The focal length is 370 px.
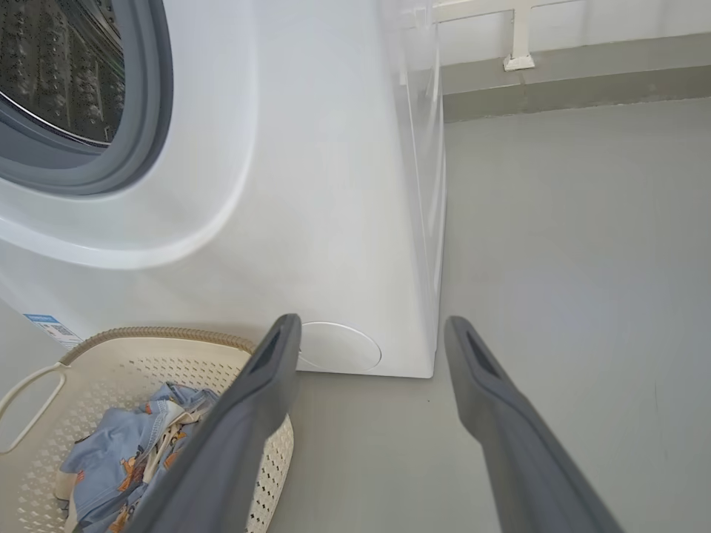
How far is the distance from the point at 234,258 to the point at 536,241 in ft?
1.500

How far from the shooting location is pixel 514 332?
464 mm

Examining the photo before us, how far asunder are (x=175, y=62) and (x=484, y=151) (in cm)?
69.8

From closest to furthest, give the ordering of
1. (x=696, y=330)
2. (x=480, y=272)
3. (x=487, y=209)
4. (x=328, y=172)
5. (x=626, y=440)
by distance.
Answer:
(x=328, y=172) < (x=626, y=440) < (x=696, y=330) < (x=480, y=272) < (x=487, y=209)

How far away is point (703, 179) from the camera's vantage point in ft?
1.916

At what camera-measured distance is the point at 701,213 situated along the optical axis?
53.1 cm

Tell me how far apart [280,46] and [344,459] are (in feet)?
1.266

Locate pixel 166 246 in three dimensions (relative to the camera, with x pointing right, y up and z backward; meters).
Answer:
(-0.182, 0.019, -0.358)

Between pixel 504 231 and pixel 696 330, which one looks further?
pixel 504 231

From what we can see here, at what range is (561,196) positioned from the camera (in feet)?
2.081

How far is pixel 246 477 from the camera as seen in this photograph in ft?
0.217

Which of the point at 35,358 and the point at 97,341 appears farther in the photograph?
the point at 35,358

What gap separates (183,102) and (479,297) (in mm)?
423

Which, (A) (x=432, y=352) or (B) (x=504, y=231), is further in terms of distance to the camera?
(B) (x=504, y=231)

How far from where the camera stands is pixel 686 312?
42.8cm

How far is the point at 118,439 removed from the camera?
0.402 m

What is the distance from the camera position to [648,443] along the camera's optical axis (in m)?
0.345

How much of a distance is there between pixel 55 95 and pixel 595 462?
2.218 ft

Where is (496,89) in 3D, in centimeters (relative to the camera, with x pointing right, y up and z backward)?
(32.9, 41.4, -85.5)

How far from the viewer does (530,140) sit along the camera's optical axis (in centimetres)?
78.5

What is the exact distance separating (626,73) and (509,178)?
394mm

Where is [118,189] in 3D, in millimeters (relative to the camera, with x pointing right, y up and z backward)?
(-208, 68, -324)

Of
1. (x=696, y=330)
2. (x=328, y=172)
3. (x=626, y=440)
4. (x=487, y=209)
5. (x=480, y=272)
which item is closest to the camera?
(x=328, y=172)
